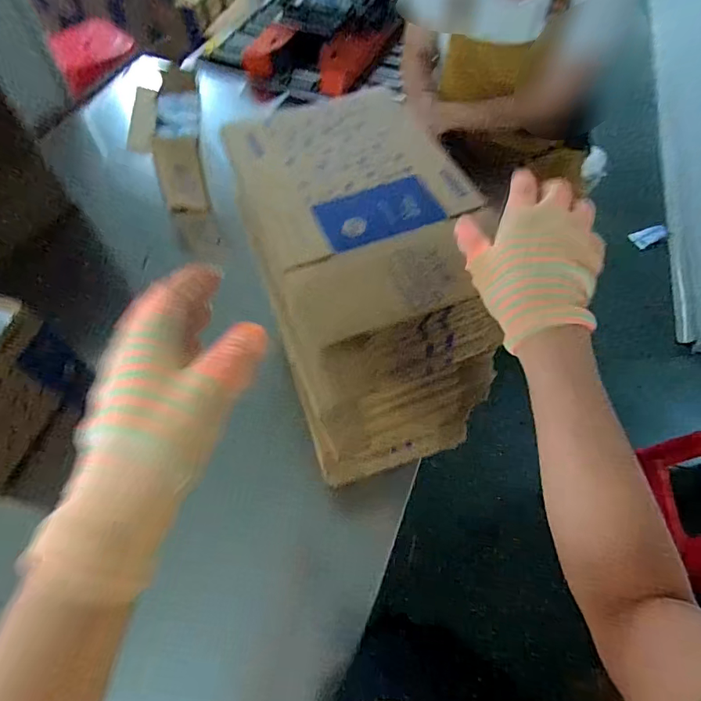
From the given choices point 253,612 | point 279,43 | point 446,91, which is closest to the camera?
point 253,612

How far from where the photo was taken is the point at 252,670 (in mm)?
699

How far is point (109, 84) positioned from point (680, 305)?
2025mm

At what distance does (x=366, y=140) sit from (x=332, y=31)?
2.697ft

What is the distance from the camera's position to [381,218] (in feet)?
1.418

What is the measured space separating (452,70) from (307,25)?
409 mm

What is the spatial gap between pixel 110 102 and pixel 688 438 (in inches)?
69.56

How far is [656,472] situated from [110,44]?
235.5 cm

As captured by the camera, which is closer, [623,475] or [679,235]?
[623,475]

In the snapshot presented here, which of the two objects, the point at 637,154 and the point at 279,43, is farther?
the point at 637,154

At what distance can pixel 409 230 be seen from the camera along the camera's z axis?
0.422 meters

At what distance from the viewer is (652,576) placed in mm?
290

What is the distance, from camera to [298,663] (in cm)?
71.8

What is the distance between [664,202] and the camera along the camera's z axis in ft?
6.161

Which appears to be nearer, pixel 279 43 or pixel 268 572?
pixel 268 572

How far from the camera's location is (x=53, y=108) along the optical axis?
1116mm

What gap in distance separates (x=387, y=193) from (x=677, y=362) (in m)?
1.750

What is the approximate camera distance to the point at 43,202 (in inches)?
34.73

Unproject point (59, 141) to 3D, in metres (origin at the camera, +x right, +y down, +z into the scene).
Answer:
(-0.750, -0.537, 1.155)

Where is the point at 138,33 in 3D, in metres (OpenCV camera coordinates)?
(-1.024, -1.535, 2.172)

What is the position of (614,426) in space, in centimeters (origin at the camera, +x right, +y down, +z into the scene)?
(17.9, 5.2, 30.4)

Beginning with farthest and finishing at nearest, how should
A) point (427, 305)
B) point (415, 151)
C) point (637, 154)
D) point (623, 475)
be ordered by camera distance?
point (637, 154), point (415, 151), point (427, 305), point (623, 475)

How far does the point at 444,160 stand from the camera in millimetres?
476
